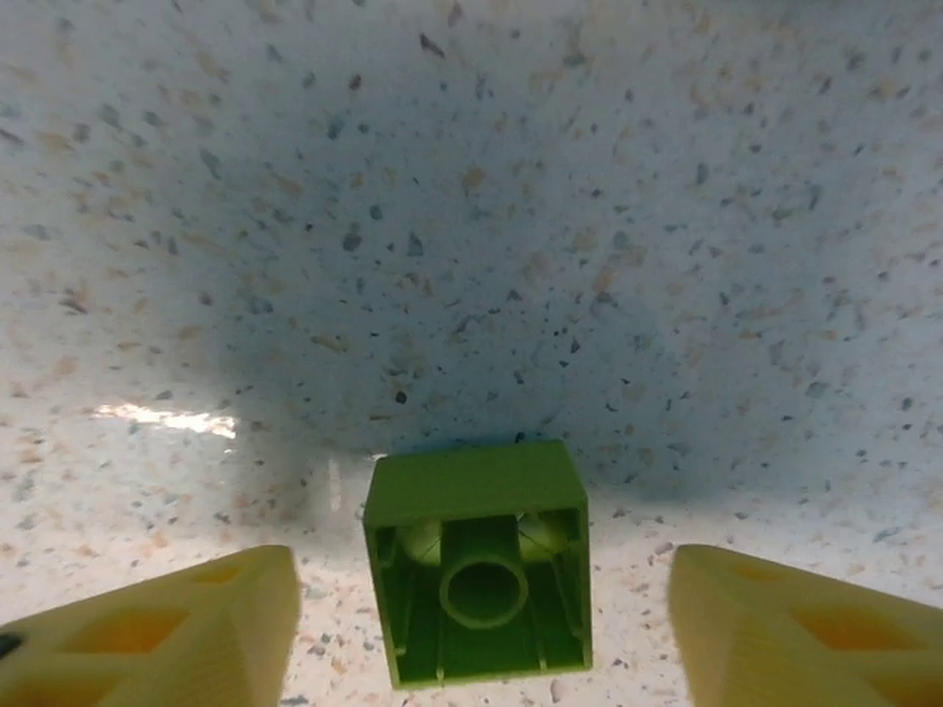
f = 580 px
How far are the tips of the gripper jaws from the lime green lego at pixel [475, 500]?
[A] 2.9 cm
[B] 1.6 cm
B
